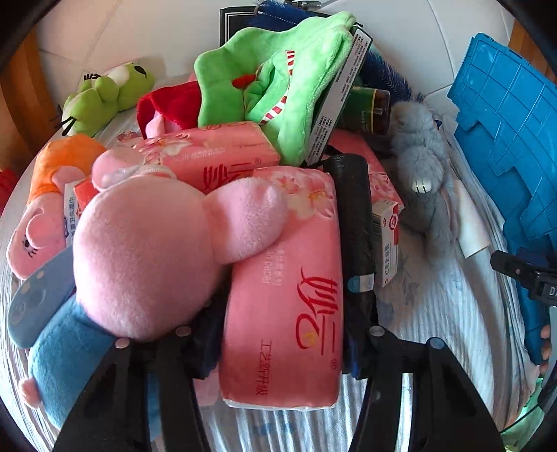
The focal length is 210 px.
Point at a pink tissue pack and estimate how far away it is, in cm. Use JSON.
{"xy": [281, 360], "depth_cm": 6.8}
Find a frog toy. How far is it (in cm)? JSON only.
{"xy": [138, 82], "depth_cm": 26.2}
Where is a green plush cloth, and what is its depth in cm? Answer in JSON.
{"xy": [261, 96], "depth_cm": 19.4}
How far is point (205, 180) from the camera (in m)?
0.123
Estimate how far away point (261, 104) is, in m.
0.182
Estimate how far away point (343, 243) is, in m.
0.122
